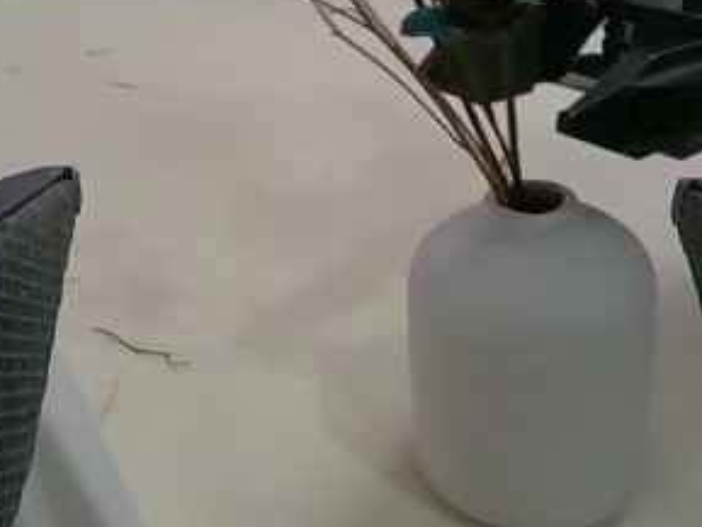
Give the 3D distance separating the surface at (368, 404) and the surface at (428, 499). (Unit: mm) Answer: Approximately 51 mm
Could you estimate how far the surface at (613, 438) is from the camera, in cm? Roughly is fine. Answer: Approximately 28 cm
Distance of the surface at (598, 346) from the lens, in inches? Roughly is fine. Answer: Approximately 10 in
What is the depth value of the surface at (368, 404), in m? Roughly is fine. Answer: Approximately 0.35 m
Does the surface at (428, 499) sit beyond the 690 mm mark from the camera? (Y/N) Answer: N
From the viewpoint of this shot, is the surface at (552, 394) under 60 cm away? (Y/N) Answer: Y
